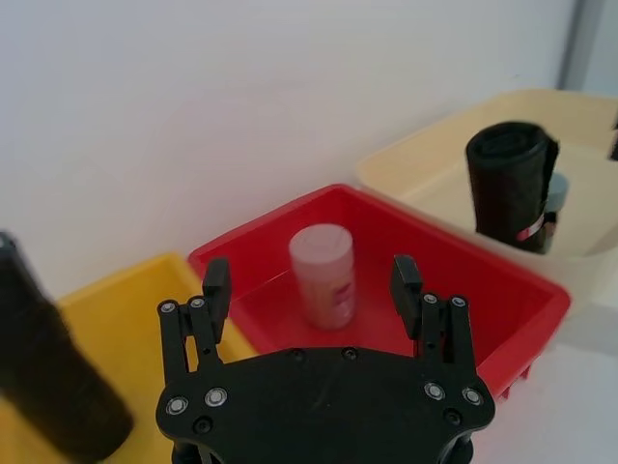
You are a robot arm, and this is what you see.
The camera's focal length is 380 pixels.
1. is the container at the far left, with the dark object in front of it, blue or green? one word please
yellow
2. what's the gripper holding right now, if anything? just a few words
nothing, it's empty
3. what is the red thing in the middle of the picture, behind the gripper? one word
bin
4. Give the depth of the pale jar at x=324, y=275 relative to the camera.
About 291 mm.
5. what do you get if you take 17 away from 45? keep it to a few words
it's 28
